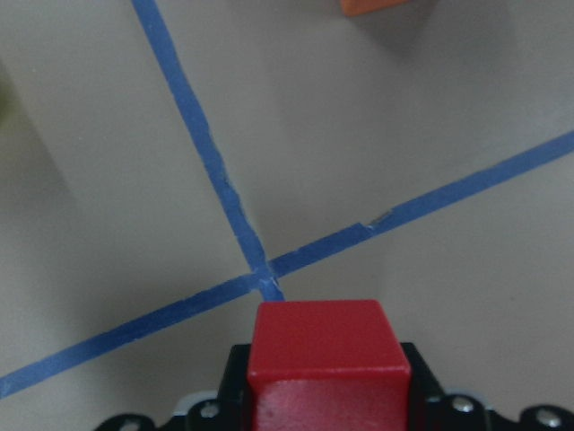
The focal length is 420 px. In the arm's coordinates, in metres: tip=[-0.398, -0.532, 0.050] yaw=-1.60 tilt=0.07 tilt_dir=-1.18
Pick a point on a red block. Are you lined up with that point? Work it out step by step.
Red block: at (326, 359)
Going straight down, the gripper lands at: (321, 366)
Gap right in the image ≈ -0.001 m
Gap up in the image ≈ 0.014 m
Image right, in the arm's axes = (cos(yaw), sin(yaw)) = (cos(-1.60), sin(-1.60)) = (-0.029, -1.000)
Image up, in the arm's axes = (-sin(yaw), cos(yaw)) = (1.000, -0.029)
Move = gap right × image right + gap up × image up = -0.001 × (-0.029, -1.000) + 0.014 × (1.000, -0.029) = (0.014, 0.001) m
Goal = tip + move = (-0.398, -0.532) + (0.014, 0.001) = (-0.384, -0.531) m
Distance to move = √(0.014² + 0.001²) = 0.014 m
Lined up (within 0.02 m)? 0.014 < 0.02, so yes
